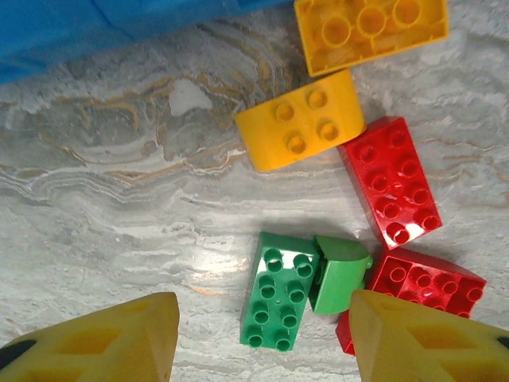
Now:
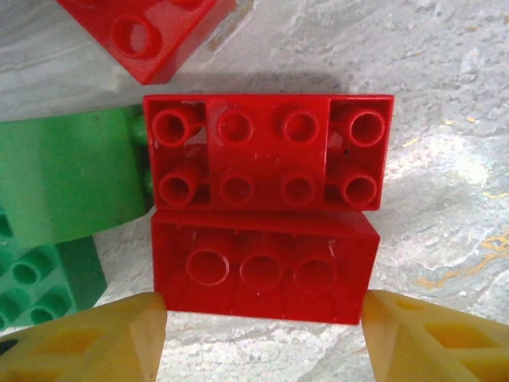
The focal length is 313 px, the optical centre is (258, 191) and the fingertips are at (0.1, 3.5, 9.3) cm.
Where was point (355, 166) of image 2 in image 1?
[463, 308]
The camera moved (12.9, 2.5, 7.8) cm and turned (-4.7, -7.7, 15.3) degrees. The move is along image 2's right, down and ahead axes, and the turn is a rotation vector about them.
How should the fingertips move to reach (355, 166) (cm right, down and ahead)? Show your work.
In image 1: (463, 308)
Lens distortion: small
Without the rotation = (463, 308) rotated by (4.7, 7.7, -15.3) degrees = (547, 222)
Parallax in x = 547 - 355 = 192 px
Pixels from centre = 547 - 258 = 289 px
Depth = (focal length · move right - pixels from centre · move ahead) / parallax = (313 · 12.9 - 289 · 7.8) / 192 = (4037.7 - 2254.2) / 192 = 1783.5 / 192 = 9.3 cm
Right of the camera = (x - centre x) · depth / focal length = (355 - 258) · 9.3 / 313 = 2.9 cm
Down from the camera = (y - centre y) · depth / focal length = (166 - 191) · 9.3 / 313 = -0.7 cm
Offset = (right, down, depth) - fingertips = (2.9, -0.7, 9.3) - (0.1, 3.5, 9.3) = (2.8, -4.2, 0.0) cm
Between the fingers? no
